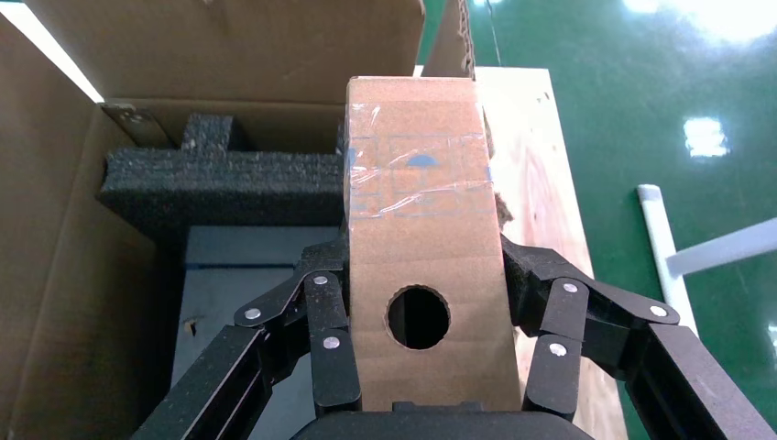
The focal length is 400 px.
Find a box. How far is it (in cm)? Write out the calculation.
Location: (449, 261)
Opposite edges: (350, 253), (499, 236)
Apparent size = √((499 - 350)² + (253 - 236)²) = 150 px
Actual size ≈ 4.9 cm
Distance from the camera = focal length · actual size / apparent size = 400 · 4.9 / 150 = 13.1 cm
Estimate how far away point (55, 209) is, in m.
0.273
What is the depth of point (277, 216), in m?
0.367
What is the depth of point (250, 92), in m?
0.338
